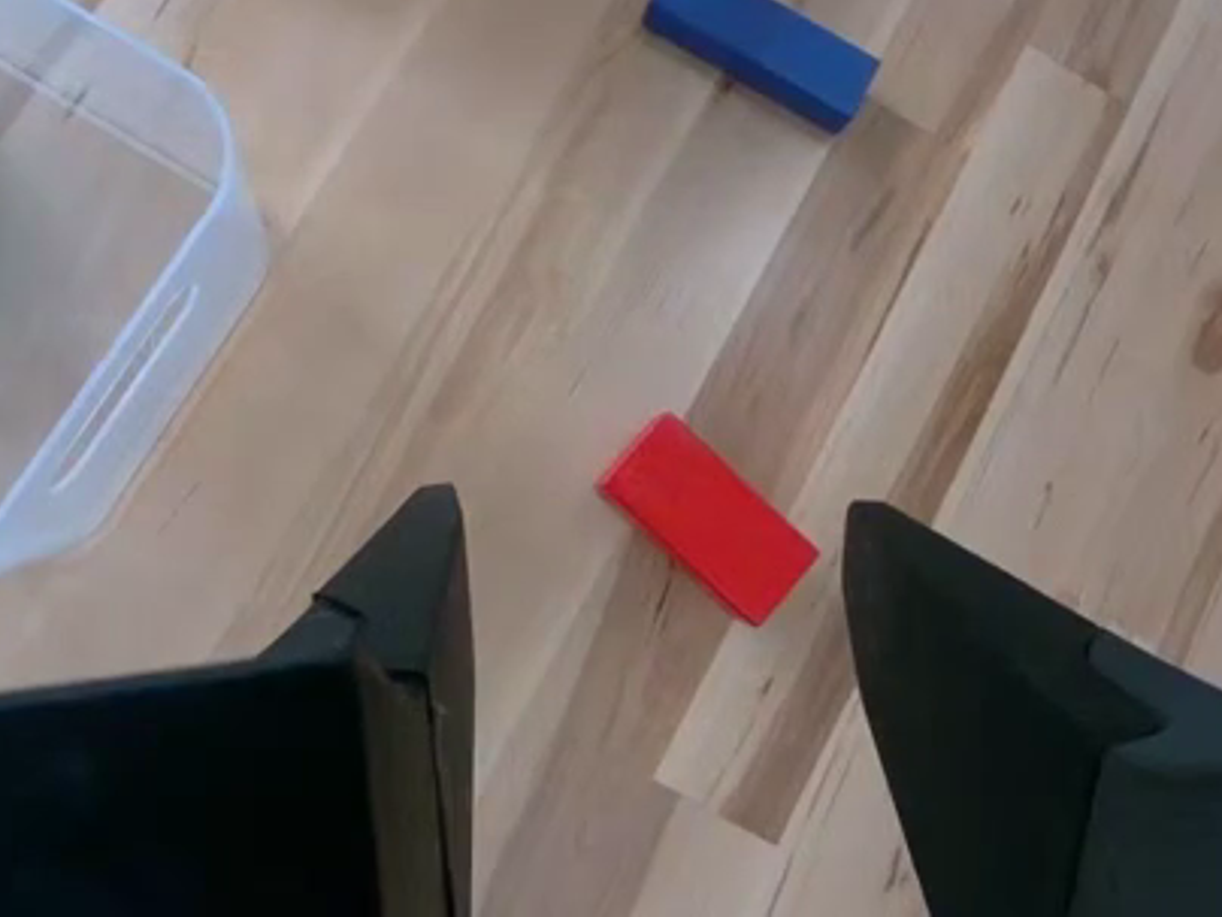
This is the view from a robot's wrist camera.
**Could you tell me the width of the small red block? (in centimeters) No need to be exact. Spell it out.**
Three centimetres

